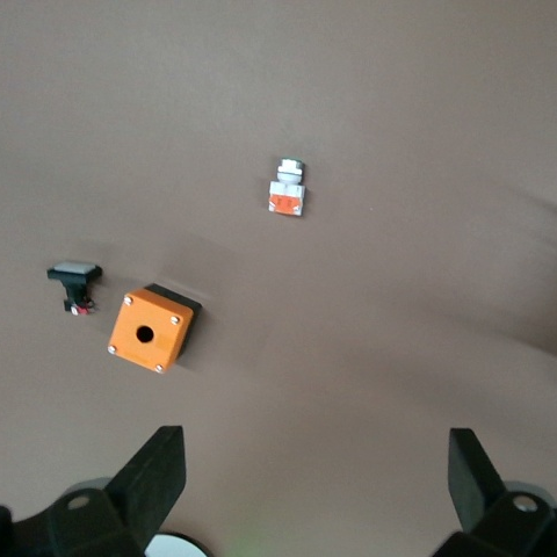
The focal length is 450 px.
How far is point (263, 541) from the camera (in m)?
0.641
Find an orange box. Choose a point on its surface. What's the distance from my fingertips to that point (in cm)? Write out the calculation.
Where the fingertips would meet: pixel (316, 453), depth ≈ 16.4 cm
Orange box: pixel (157, 318), depth ≈ 51.3 cm
Forward = object depth - fingertip depth = 51.3 - 16.4 = 34.9 cm
Right of the fingertips ≈ -20.5 cm
Down from the fingertips ≈ -2.2 cm
Distance = √(forward² + right² + down²) = √(34.9² + (-20.5)² + (-2.2)²) = 40.5 cm
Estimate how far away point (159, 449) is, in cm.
13.2
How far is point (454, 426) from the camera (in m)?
0.597
